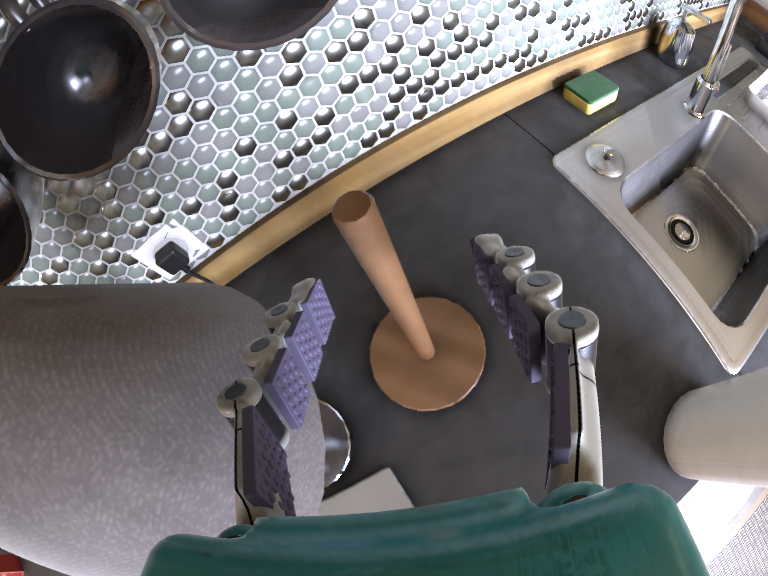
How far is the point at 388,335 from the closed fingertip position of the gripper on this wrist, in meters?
0.279

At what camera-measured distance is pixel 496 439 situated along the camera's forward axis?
0.364 m

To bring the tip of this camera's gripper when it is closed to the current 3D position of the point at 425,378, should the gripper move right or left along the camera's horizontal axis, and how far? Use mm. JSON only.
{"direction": "right", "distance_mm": 40}

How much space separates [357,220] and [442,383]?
11.29 inches

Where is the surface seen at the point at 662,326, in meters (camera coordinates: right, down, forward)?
(0.352, 0.049, 0.360)

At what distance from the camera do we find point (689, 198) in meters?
0.574

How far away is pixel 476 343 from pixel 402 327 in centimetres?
14.4

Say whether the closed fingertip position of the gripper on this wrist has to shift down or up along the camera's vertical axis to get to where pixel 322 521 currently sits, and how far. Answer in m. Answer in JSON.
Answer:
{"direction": "down", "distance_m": 0.033}

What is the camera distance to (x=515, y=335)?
0.105 m

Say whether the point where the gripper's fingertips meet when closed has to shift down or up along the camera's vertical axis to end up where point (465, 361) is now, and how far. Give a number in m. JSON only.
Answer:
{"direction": "down", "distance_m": 0.079}

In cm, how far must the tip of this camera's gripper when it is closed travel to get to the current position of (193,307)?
10.8

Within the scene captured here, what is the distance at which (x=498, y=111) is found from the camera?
1.739 feet

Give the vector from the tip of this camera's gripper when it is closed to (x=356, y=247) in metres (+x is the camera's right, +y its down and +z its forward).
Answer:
(-0.019, -0.022, 0.015)

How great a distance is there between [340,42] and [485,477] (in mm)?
504

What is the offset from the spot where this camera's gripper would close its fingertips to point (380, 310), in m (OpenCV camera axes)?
(-0.011, 0.025, 0.305)

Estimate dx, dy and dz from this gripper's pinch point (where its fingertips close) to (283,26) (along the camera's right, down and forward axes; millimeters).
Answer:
(-60, -142, 2)

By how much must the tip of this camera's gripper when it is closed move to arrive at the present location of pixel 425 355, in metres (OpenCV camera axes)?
(0.038, 0.069, 0.231)

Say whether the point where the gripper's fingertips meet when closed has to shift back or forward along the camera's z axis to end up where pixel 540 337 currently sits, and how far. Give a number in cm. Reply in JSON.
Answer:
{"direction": "back", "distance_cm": 5.8}

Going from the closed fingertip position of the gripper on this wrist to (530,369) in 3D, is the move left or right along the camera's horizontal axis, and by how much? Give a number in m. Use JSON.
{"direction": "right", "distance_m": 0.036}

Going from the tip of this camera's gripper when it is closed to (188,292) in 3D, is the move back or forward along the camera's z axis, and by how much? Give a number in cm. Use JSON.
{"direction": "forward", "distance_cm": 3.6}
